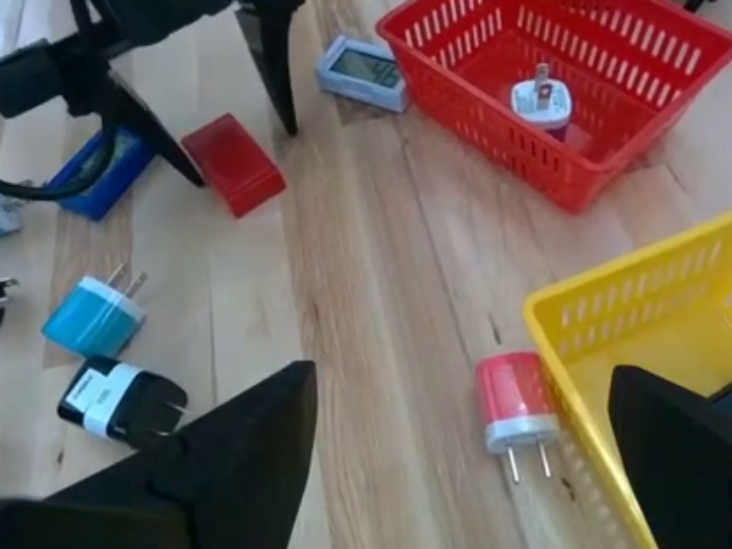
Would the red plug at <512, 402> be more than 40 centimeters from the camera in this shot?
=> No
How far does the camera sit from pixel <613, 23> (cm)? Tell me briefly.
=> 31.3 centimeters, roughly.
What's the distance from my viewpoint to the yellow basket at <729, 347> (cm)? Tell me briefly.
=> Close to 24.7 centimeters.
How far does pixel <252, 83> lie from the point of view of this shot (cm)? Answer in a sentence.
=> The depth is 39.0 centimeters.
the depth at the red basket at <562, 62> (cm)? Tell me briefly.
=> 35.4 centimeters or so.
